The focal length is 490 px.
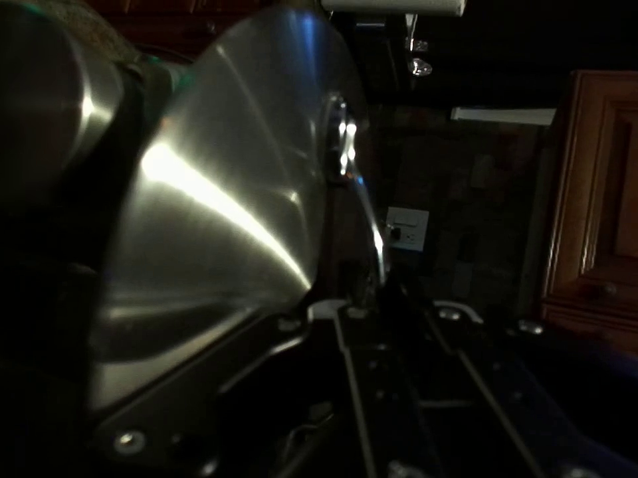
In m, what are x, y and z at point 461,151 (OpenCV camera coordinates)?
(0.377, -0.235, 1.332)

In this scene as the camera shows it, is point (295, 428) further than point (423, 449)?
Yes

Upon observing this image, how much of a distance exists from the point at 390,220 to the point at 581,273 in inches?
22.14

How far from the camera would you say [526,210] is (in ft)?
4.078

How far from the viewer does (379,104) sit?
4.649 feet

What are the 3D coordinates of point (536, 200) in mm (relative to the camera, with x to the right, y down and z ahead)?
(497, -89, 1160)

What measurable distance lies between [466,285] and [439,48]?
615 millimetres

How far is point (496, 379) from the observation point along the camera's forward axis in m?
0.096

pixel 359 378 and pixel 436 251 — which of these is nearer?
pixel 359 378

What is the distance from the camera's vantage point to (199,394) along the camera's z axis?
94 millimetres

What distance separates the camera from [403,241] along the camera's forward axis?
52.31 inches

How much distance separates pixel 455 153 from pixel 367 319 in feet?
4.214

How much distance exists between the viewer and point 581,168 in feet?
2.980

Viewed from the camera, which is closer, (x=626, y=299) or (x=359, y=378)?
(x=359, y=378)

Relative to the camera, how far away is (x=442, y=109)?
1379 mm

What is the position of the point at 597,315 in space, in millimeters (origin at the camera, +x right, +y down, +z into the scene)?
(455, 125, 838)

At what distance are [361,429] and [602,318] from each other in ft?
2.916

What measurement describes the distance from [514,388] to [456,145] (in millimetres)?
1320

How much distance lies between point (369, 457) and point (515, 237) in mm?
1256

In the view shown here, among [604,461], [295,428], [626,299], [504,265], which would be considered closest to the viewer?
[604,461]

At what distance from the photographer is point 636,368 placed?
0.359ft

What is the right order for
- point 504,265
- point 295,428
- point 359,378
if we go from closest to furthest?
point 359,378
point 295,428
point 504,265

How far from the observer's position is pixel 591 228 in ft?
2.877
